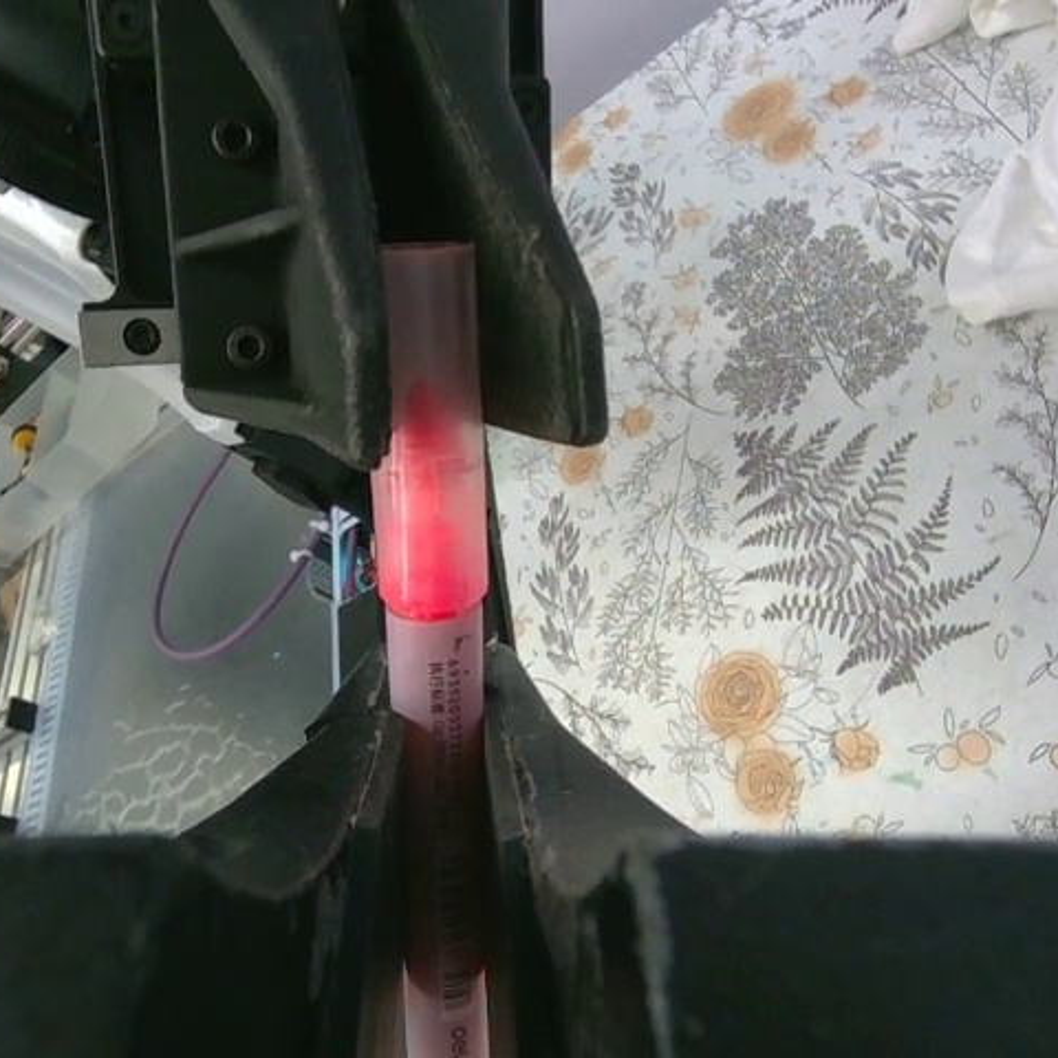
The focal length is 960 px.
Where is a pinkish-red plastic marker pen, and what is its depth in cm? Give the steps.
Location: (428, 479)
Endpoints: (390, 653), (482, 650)
Size in pixels = √((482 - 390)² + (653 - 650)²) = 92 px
Physical size ≈ 1.0 cm
Depth = focal length · physical size / size in pixels = 960 · 1.0 / 92 = 10.4 cm
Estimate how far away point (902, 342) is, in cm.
44.6
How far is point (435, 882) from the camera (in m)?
0.096
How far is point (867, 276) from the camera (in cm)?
47.3
